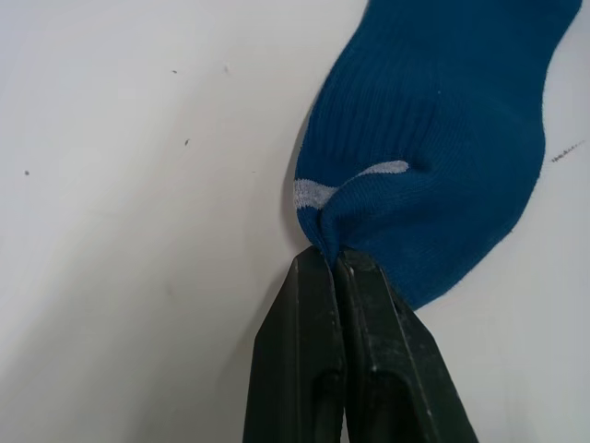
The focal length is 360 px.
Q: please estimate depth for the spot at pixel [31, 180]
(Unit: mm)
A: about 101 millimetres
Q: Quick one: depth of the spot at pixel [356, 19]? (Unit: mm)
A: about 138 millimetres
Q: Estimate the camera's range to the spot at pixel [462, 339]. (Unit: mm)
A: about 98 millimetres
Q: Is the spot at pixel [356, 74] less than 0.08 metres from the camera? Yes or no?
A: no
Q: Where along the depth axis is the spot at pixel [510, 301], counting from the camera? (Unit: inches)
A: about 4.1 inches
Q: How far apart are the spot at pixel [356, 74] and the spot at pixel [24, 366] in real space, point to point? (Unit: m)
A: about 0.119 metres
